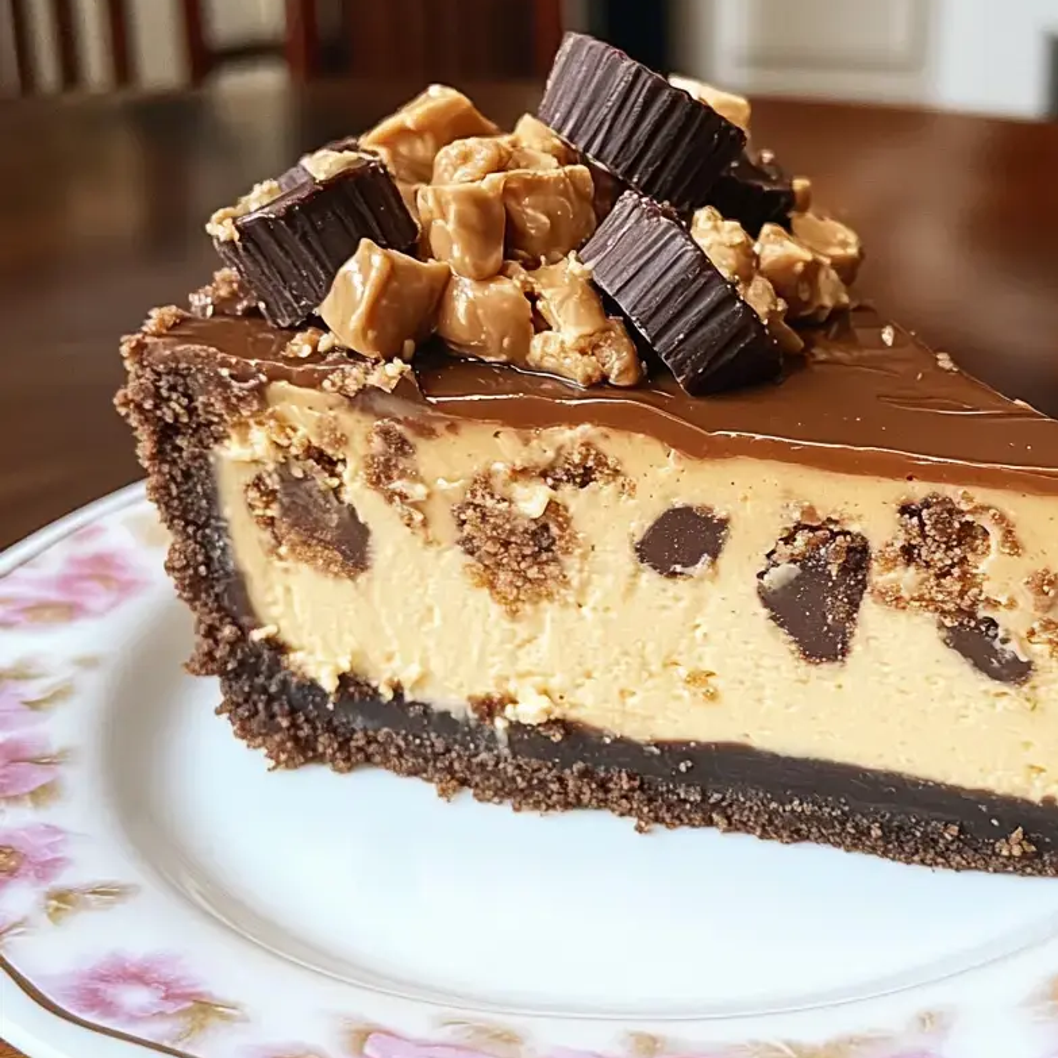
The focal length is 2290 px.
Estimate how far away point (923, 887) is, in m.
0.255
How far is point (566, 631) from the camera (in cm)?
26.9
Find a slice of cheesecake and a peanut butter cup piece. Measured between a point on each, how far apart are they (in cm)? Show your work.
Slice of cheesecake: at (651, 527), depth ~ 25.9 cm
Peanut butter cup piece: at (637, 123), depth ~ 26.6 cm
Gap in the image plane ~ 4.7 cm
Depth gap = 26.6 - 25.9 = 0.7 cm
Straight-line distance = sqrt(gap in the image plane**2 + depth gap**2) = sqrt(4.7**2 + 0.7**2) = 4.8 cm
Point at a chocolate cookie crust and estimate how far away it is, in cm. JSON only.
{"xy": [546, 750], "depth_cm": 27.5}
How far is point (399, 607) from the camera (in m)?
0.273
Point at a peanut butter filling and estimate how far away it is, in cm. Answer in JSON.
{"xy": [716, 619], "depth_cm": 26.3}
